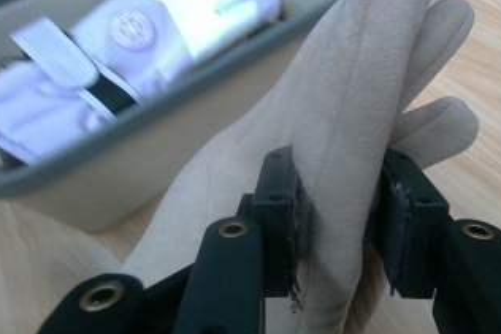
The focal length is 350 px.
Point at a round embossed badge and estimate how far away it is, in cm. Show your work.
Position in the image: (132, 27)
Edge pixels: (110, 30), (154, 30)
Span in pixels = 154 − 110 = 44 px
Actual span ≈ 2.9 cm
Depth = focal length × actual span / span in pixels = 350 × 2.9 / 44 = 23.1 cm
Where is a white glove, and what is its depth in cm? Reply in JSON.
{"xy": [183, 13], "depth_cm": 25.2}
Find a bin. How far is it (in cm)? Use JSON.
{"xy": [84, 187], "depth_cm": 19.8}
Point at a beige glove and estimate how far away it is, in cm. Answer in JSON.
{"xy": [384, 40], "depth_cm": 8.1}
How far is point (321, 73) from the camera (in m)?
0.088
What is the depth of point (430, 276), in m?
0.075
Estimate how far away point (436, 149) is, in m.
0.103
